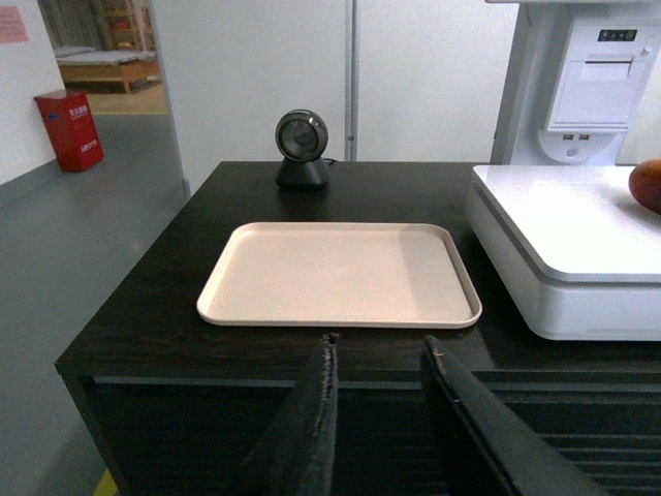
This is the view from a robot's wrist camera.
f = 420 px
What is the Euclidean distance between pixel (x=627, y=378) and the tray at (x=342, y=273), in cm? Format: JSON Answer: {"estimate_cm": 30.7}
